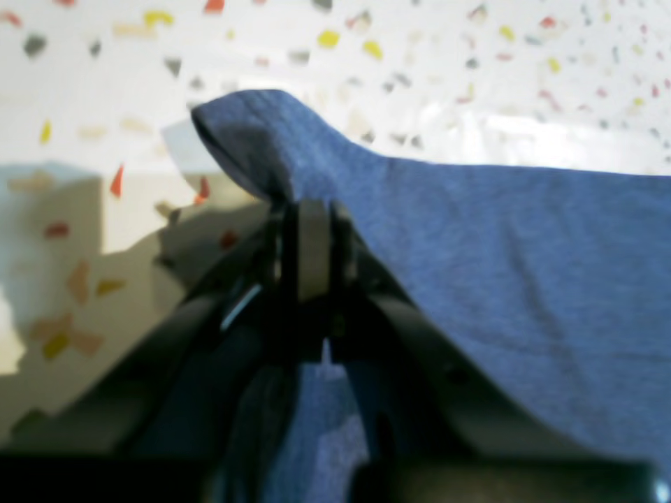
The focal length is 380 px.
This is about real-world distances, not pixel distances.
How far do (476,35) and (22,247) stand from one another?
0.27 meters

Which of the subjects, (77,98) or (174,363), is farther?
(77,98)

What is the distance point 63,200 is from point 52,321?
45 millimetres

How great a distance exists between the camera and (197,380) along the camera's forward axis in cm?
6.9

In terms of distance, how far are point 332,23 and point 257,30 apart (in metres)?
0.04

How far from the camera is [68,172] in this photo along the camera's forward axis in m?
0.14

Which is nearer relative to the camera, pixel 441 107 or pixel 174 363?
pixel 174 363

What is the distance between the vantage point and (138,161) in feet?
0.48

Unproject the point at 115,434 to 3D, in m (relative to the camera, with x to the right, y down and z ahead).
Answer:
(-0.030, 0.025, 0.049)

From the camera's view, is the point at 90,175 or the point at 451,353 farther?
the point at 90,175

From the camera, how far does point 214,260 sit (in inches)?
5.76

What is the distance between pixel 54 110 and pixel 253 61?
0.09 metres

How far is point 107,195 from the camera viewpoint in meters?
0.14

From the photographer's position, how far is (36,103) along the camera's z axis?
138mm

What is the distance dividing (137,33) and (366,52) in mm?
113

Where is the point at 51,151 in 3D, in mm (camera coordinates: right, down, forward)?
(-108, -38, 136)

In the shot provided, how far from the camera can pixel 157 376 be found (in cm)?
6.0

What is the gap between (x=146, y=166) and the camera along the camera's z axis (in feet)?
0.48

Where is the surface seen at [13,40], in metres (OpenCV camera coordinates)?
(-0.127, -0.084, 0.139)

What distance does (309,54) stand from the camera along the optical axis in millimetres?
190

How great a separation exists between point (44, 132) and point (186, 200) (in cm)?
5.9

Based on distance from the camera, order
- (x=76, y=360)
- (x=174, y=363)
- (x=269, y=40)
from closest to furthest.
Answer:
1. (x=174, y=363)
2. (x=76, y=360)
3. (x=269, y=40)

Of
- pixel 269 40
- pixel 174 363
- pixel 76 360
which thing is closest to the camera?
pixel 174 363
